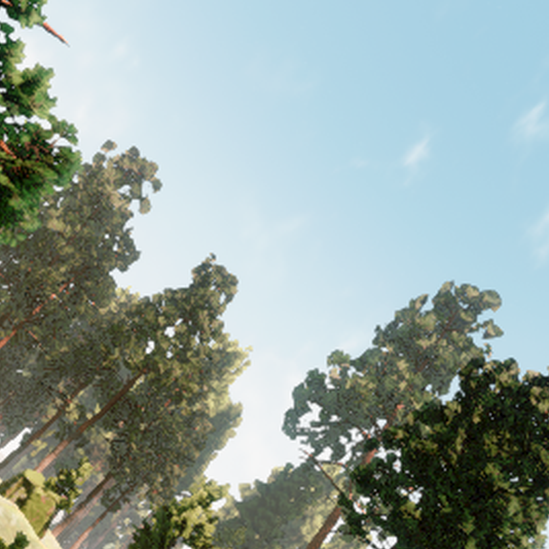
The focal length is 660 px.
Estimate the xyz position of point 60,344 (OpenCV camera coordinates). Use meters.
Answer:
(-22.59, 7.43, 66.60)

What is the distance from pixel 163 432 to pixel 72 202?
27252 mm

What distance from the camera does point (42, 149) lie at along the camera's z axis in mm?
9412

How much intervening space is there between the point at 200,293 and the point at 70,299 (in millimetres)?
15487

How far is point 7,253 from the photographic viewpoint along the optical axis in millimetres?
74410

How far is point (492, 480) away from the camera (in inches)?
1191

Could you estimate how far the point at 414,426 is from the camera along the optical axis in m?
34.9

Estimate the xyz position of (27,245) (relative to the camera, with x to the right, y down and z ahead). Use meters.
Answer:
(-26.39, -2.88, 68.55)

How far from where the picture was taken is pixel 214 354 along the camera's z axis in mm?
75876

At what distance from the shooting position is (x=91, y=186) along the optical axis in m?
74.9

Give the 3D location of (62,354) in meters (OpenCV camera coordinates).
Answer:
(-22.77, 8.65, 67.64)

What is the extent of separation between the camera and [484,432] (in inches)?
1330

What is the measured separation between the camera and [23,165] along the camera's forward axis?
8772 mm

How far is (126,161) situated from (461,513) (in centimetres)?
6000

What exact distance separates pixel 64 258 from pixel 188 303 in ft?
47.0

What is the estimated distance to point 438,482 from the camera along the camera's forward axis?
3180cm

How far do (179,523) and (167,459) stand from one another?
95.4 ft
